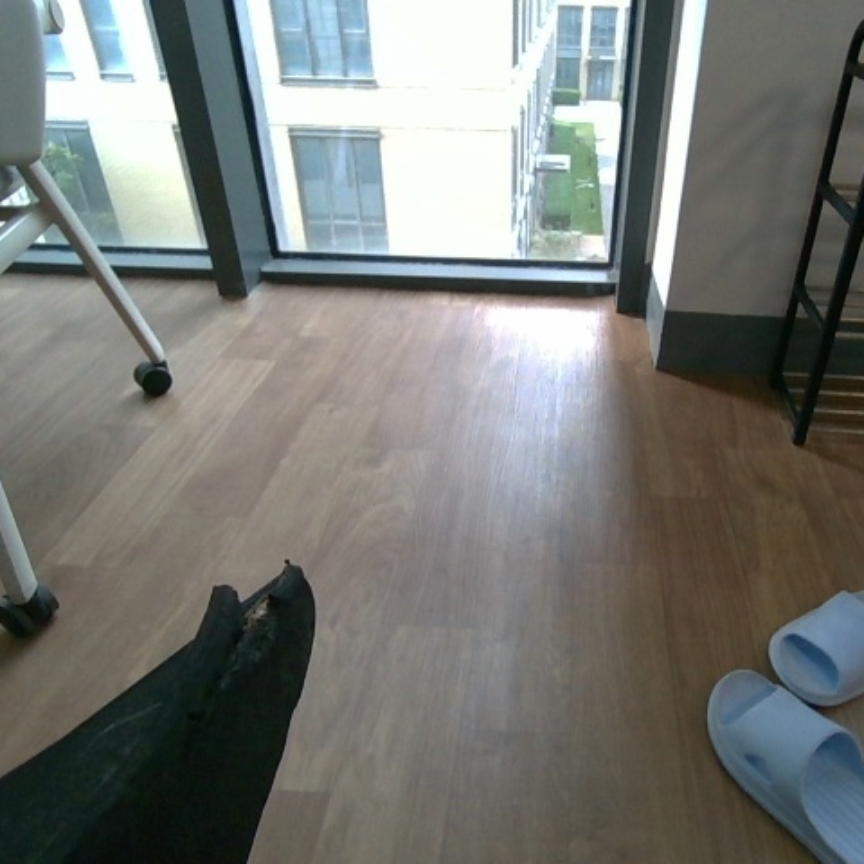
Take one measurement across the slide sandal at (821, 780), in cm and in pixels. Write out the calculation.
True size: about 9.2 cm
Edges: (783, 823), (857, 742)
Size in pixels = sqrt((857 - 783)^2 + (823 - 742)^2) = 110 px
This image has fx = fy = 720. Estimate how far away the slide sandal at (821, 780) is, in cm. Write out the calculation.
Distance = focal length * true size / size in pixels = 720 * 9.2 / 110 = 60.2 cm
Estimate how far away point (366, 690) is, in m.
0.70
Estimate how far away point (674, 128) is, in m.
1.20
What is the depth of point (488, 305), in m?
1.50
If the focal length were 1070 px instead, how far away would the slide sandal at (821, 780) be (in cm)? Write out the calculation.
Distance = focal length * true size / size in pixels = 1070 * 9.2 / 110 = 89.5 cm
